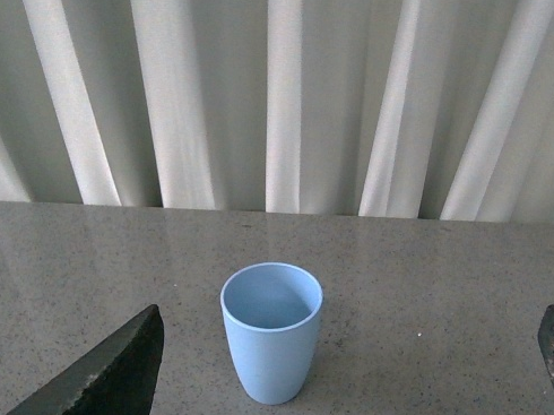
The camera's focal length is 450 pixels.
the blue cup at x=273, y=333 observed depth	0.307 m.
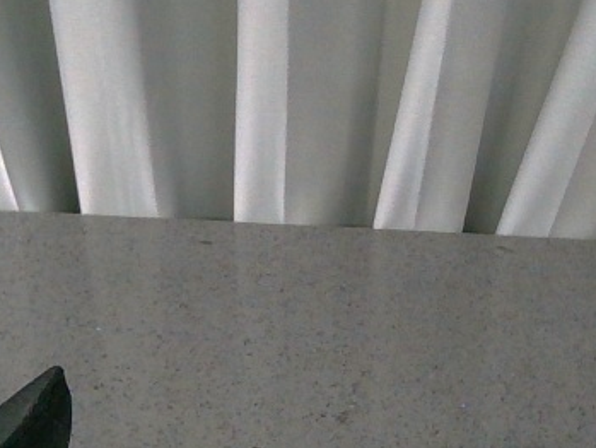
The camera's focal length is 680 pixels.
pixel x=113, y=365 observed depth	0.474 m.
